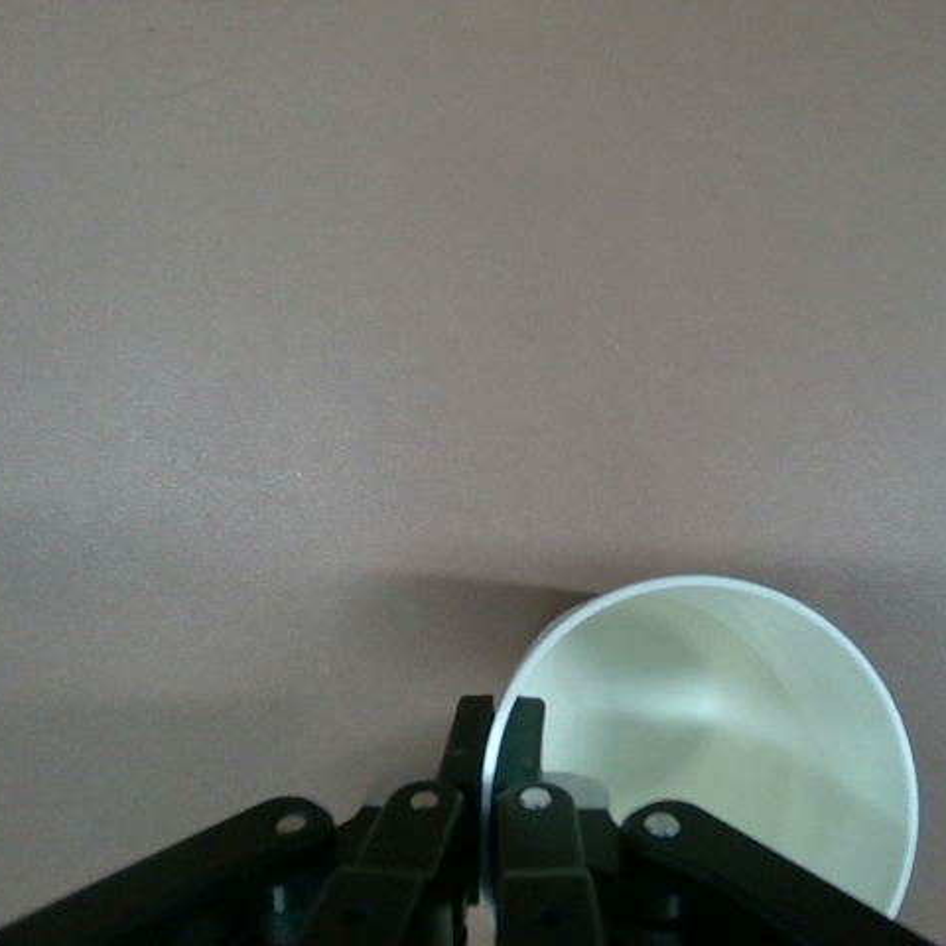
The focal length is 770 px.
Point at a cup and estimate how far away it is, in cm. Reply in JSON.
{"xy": [708, 690], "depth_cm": 20.3}
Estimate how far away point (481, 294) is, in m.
0.216
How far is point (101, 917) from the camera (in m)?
0.091
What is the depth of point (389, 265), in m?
0.215
